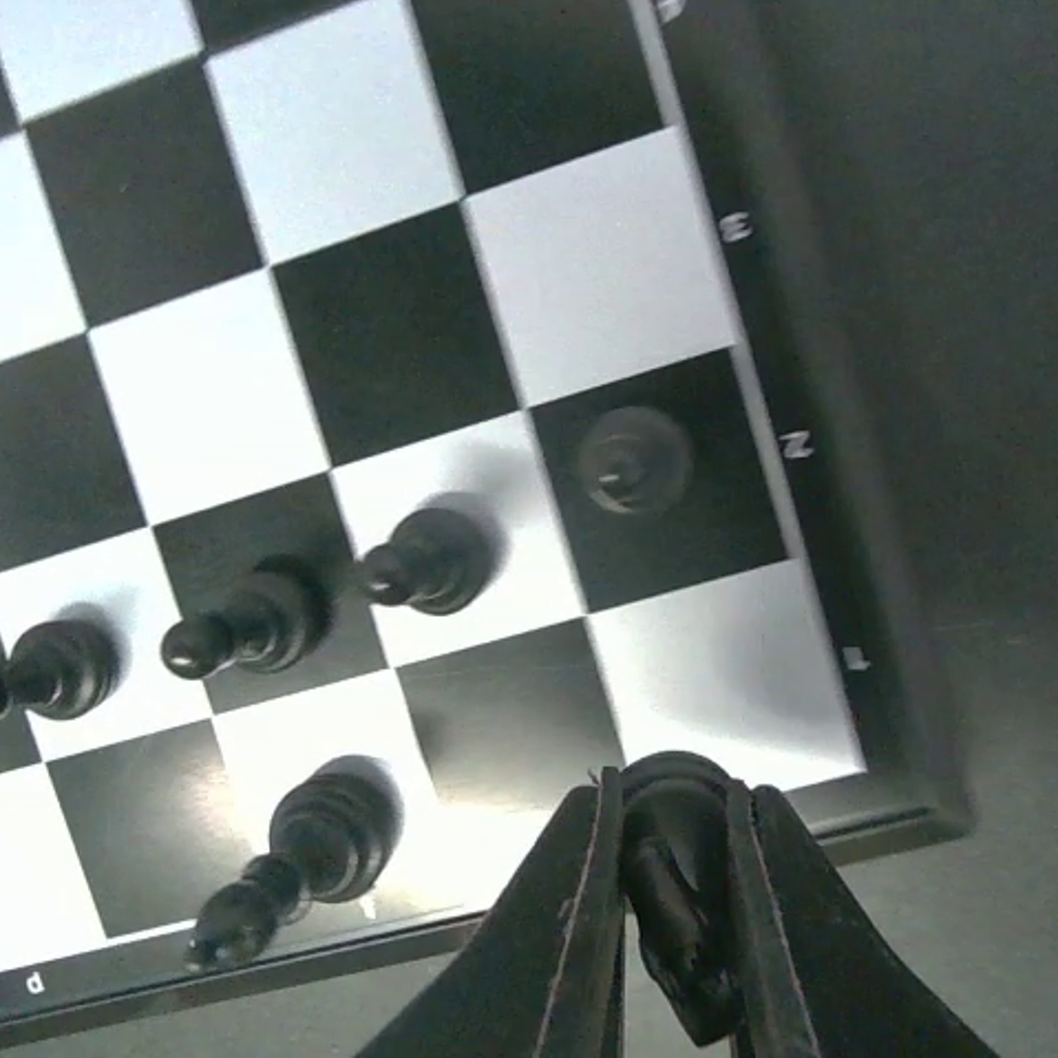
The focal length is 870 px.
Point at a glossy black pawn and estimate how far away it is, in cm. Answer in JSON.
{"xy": [56, 672], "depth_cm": 12.9}
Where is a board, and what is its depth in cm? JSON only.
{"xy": [312, 268], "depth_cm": 12.7}
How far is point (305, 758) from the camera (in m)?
0.13
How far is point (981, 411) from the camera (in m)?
0.13
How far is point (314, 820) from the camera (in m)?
0.13
